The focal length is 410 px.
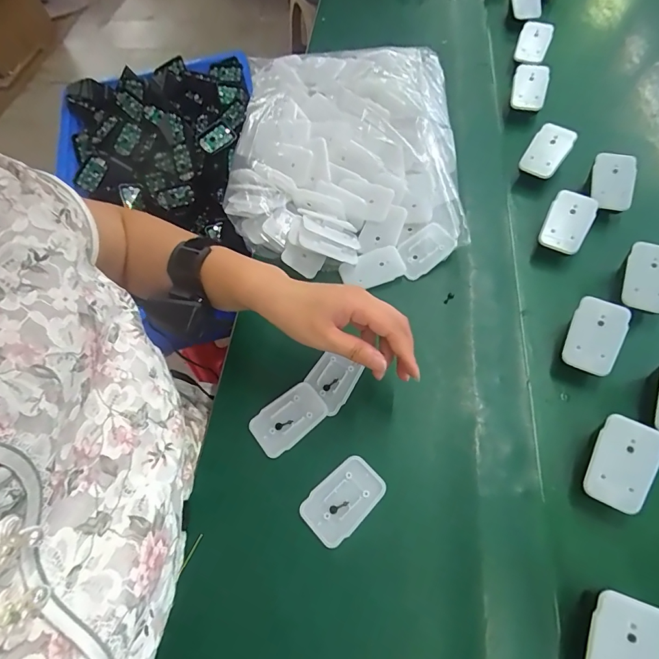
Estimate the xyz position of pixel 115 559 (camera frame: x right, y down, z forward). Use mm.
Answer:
(-106, 114, 203)

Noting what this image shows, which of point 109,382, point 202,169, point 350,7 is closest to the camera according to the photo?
point 109,382

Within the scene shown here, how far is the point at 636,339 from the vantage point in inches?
16.33

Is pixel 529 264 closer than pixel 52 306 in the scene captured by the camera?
No

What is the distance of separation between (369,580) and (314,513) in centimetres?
6.9

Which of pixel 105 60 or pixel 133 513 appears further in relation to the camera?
pixel 105 60

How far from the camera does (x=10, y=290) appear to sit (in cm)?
19.9

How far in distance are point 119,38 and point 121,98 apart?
1513 millimetres

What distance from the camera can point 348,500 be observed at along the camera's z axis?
1.141 ft

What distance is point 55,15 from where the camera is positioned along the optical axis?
1781 mm

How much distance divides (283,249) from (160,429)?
26.2 cm

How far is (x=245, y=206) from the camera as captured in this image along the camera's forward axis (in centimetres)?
46.6

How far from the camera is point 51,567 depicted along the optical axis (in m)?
0.188

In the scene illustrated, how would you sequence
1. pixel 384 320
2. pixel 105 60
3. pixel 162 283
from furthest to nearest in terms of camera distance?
pixel 105 60 > pixel 162 283 > pixel 384 320

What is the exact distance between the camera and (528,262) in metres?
0.473

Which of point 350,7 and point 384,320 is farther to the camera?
point 350,7

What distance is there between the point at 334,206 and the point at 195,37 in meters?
1.941

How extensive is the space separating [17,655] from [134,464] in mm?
91

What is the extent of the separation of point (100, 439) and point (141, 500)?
0.136ft

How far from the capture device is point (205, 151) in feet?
2.445

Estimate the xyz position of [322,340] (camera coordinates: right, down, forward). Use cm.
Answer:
(-0.6, 0.9, 32.5)

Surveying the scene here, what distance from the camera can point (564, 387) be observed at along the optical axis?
0.391m

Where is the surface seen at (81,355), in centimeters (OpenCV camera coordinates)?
(-13.0, 1.3, 21.5)
